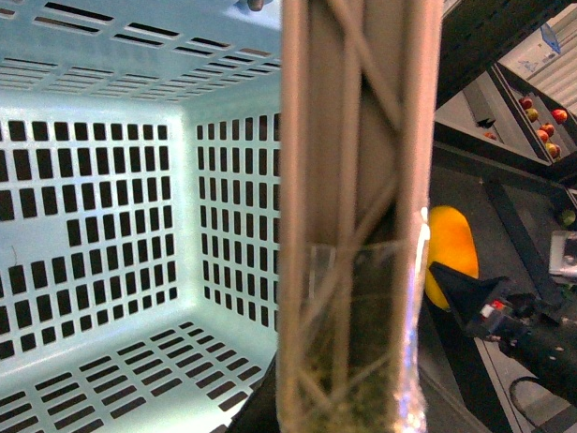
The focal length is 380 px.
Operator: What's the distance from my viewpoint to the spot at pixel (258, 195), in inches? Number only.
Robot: 12.0
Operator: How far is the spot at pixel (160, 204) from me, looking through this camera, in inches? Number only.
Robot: 13.6
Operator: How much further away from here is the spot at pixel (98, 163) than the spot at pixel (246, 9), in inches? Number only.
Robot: 5.7
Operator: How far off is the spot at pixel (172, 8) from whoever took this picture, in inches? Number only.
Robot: 5.7
